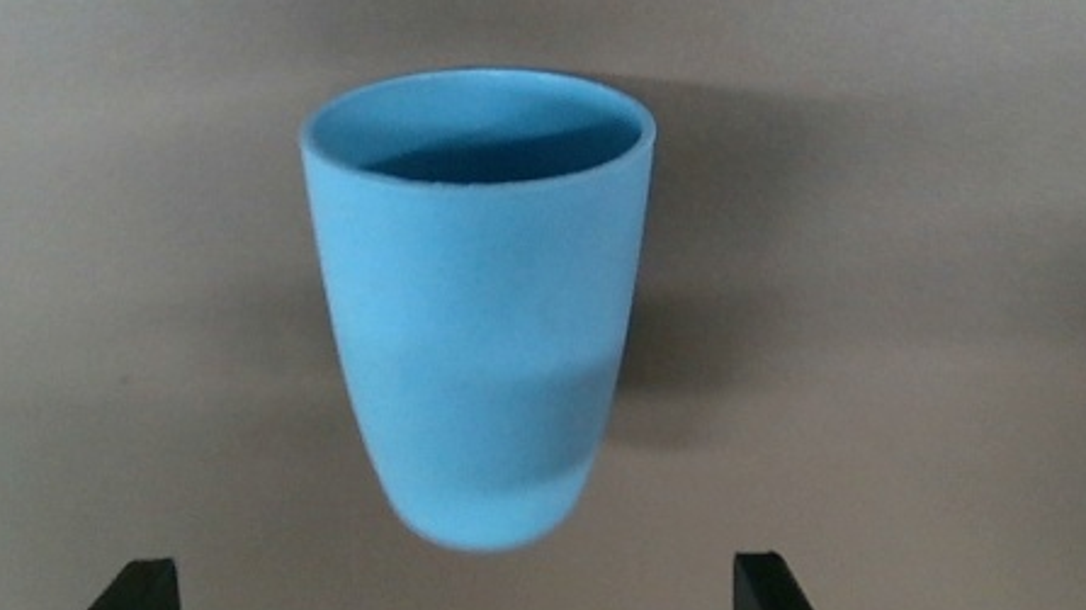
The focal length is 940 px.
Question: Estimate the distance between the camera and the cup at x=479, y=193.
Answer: The cup at x=479, y=193 sits 0.183 m from the camera.

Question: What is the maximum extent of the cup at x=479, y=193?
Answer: Physically, the cup at x=479, y=193 is about 0.121 m in length.

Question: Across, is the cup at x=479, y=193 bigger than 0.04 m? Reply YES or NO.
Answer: YES

